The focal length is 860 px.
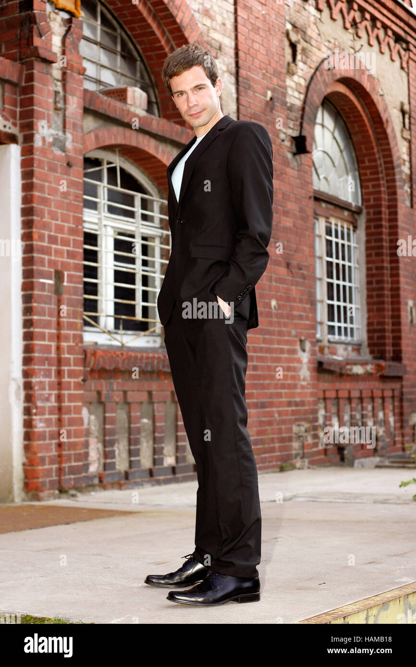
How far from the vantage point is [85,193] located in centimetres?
671

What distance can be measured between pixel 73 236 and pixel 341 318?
5631 mm

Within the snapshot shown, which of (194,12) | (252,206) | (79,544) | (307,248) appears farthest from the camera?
(307,248)

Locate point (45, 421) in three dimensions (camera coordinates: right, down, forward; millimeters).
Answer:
(-1074, 584, 5723)

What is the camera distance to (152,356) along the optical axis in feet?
22.5

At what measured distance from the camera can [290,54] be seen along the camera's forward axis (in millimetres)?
9227

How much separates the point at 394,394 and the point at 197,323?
9173 mm

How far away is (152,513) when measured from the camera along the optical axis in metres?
5.22

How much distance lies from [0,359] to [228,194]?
3.23m

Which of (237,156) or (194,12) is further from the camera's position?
(194,12)

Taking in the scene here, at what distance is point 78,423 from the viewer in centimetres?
601

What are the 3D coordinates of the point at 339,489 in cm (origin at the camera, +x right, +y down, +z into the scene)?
(100, 118, 655)

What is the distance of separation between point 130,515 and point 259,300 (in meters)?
3.61

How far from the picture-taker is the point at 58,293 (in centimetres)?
590

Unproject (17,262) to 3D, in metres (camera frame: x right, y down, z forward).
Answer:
(-1.26, -0.47, 5.70)

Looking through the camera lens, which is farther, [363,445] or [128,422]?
[363,445]

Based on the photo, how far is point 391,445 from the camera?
11.5 m

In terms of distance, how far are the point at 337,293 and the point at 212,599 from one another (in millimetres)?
8539

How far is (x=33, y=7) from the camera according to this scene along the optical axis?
5758mm

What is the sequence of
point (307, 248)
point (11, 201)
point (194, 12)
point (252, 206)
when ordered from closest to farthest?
point (252, 206) → point (11, 201) → point (194, 12) → point (307, 248)

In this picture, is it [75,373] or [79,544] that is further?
[75,373]

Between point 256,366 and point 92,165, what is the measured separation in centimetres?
253

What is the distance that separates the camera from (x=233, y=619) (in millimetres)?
2475
